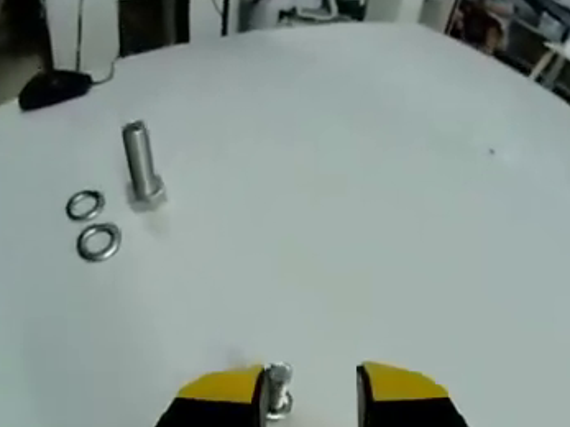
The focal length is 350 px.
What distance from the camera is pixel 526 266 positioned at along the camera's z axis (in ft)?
0.840

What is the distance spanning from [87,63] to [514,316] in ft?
7.297

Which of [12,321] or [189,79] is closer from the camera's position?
[12,321]

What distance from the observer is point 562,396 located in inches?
6.56

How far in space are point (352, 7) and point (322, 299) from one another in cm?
369.5

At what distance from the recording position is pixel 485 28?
3267 mm

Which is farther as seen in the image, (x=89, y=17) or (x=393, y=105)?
(x=89, y=17)

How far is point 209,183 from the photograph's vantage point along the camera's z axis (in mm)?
292

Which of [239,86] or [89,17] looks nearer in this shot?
[239,86]

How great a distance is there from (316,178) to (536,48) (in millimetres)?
5289

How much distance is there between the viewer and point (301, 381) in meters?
0.180

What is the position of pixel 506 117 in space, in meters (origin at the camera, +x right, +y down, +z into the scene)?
(0.378, -0.165, 0.494)

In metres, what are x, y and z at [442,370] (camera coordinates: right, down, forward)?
(0.099, 0.100, 0.188)

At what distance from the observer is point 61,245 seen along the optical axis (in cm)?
22.8

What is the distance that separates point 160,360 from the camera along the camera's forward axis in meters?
0.180

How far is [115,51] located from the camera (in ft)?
5.662

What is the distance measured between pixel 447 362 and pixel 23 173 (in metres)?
0.405

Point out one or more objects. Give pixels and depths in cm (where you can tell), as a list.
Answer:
- stud [278,391]
- white table [475,232]: 28.1 cm
